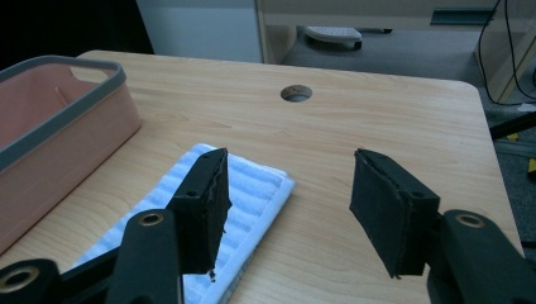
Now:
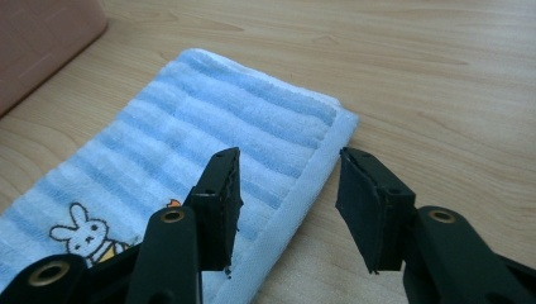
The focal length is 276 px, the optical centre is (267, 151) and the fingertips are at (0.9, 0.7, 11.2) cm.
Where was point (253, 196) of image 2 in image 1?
[236, 226]
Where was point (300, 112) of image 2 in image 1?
[262, 180]
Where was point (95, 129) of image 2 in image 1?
[140, 194]
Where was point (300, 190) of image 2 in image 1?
[261, 222]
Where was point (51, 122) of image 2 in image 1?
[109, 190]
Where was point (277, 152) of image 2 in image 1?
[249, 203]
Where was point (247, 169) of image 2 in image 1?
[233, 211]
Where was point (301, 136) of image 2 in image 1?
[262, 193]
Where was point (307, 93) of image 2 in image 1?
[267, 169]
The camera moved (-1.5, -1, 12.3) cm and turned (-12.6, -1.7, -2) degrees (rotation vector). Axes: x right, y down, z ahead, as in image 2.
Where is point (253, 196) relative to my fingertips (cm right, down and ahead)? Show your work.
Same point in image 1: (236, 226)
Lens distortion: small
With the camera's turn undone = (236, 226) rotated by (12.6, 1.7, 2) degrees = (244, 162)
Disparity in y = 162 − 196 = -34 px
Pixels from centre = 162 − 151 = 11 px
Depth = (focal length × move down − pixels from centre × move ahead) ÷ disparity = (276 × (-1) − 11 × 12.3) ÷ (-34) = (-276 − 135.3) ÷ (-34) = -411.3 ÷ (-34) = 12.1 cm
Right of the camera = (x − centre x) × depth ÷ focal length = (253 − 267) × 12.1 ÷ 276 = -0.6 cm
Down from the camera = (y − centre y) × depth ÷ focal length = (196 − 151) × 12.1 ÷ 276 = 2.0 cm
From the fingertips = (right, down, depth) − fingertips = (-0.6, 2.0, 12.1) − (0.9, 0.7, 11.2) = (-1.5, 1.3, 0.9) cm
If I closed now, would that point be between the fingertips? maybe
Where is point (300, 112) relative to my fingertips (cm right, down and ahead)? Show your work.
Same point in image 1: (262, 180)
Lens distortion: small
With the camera's turn undone = (262, 180) rotated by (12.6, 1.7, 2) degrees = (270, 119)
Disparity in x = 270 − 300 = -30 px
Pixels from centre = 270 − 267 = 3 px
Depth = (focal length × move right − pixels from centre × move ahead) ÷ disparity = (276 × (-1.5) − 3 × 12.3) ÷ (-30) = (-414 − 36.9) ÷ (-30) = -450.9 ÷ (-30) = 15.0 cm
Right of the camera = (x − centre x) × depth ÷ focal length = (300 − 267) × 15.0 ÷ 276 = 1.8 cm
Down from the camera = (y − centre y) × depth ÷ focal length = (112 − 151) × 15.0 ÷ 276 = -2.1 cm
From the fingertips = (right, down, depth) − fingertips = (1.8, -2.1, 15.0) − (0.9, 0.7, 11.2) = (0.9, -2.8, 3.8) cm
If I closed now, would that point be between the fingertips? no
